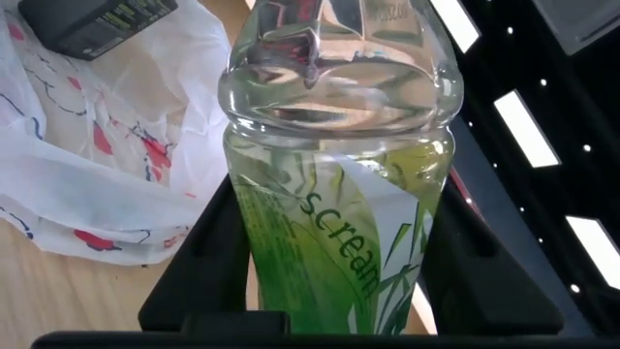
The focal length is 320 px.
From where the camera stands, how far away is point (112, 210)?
189mm

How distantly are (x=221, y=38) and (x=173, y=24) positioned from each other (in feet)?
0.164

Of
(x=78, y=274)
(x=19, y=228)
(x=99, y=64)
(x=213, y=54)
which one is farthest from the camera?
(x=213, y=54)

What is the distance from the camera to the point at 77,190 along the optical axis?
17.1 cm

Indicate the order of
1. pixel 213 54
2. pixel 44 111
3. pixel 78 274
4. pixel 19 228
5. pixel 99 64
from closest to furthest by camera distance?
1. pixel 19 228
2. pixel 78 274
3. pixel 44 111
4. pixel 99 64
5. pixel 213 54

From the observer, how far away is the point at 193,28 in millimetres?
346

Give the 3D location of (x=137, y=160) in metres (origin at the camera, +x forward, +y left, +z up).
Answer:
(0.290, 0.158, 0.014)

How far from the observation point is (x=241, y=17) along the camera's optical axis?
0.567 metres

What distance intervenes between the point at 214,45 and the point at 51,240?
0.268 m

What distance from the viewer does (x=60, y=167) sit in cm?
16.4

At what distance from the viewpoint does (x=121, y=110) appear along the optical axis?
30.5 cm

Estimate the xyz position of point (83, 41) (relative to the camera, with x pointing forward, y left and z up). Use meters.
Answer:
(0.263, 0.188, 0.111)

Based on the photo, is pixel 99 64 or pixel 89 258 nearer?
pixel 89 258

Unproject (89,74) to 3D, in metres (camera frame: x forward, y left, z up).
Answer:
(0.285, 0.198, 0.091)

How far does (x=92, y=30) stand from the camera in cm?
25.5

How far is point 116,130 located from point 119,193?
0.118 metres

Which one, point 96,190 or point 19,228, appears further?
point 96,190

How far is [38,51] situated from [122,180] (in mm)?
141

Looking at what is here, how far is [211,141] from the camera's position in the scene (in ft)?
1.203

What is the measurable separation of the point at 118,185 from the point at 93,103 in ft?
0.402

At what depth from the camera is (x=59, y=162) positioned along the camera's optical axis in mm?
163

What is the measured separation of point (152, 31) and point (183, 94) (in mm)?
71

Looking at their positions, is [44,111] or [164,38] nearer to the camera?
[44,111]
